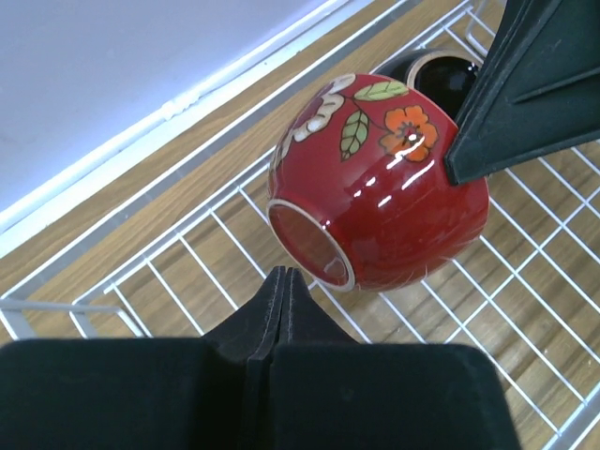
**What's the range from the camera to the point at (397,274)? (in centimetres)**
Close to 17.1 cm.

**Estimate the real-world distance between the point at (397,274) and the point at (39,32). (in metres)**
Around 0.241 m, point to point.

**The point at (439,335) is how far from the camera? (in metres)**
About 0.281 m from the camera.

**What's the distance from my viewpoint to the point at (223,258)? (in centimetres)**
About 29.3 cm.

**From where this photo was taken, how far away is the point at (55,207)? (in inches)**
Looks like 12.0 in.

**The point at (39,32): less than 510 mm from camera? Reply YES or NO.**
YES.

